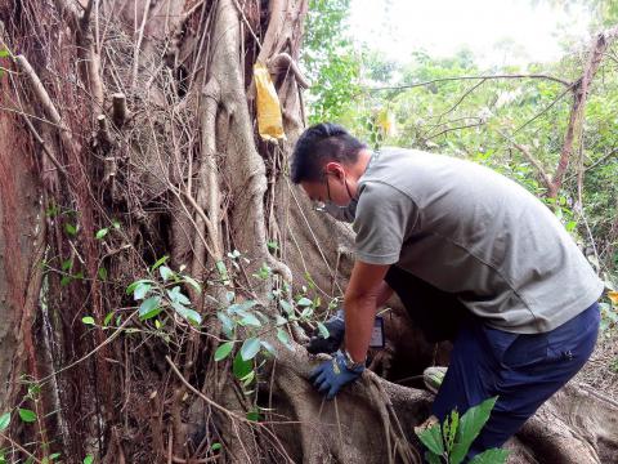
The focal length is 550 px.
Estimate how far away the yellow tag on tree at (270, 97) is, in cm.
274.2
